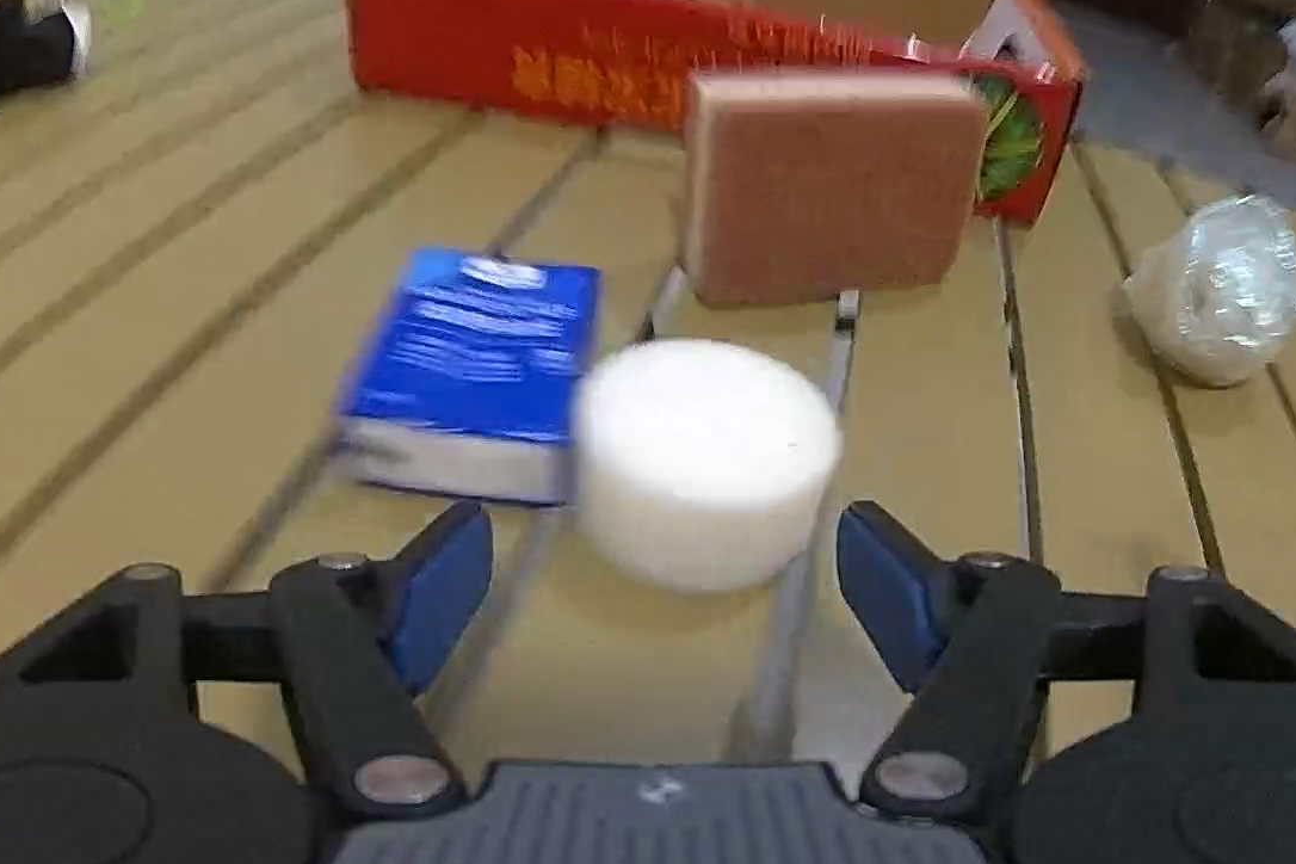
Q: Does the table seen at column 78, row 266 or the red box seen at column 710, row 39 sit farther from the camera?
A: Probably the red box.
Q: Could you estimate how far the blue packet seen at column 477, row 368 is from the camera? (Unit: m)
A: Estimated at 0.205 metres.
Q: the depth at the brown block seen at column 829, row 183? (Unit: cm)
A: Approximately 27.8 centimetres.
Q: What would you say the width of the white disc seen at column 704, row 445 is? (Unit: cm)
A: About 5.5 centimetres across.
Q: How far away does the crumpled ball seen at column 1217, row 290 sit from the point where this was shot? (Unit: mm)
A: Depth: 253 millimetres.
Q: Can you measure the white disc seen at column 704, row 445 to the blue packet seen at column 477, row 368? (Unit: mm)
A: Approximately 58 millimetres.
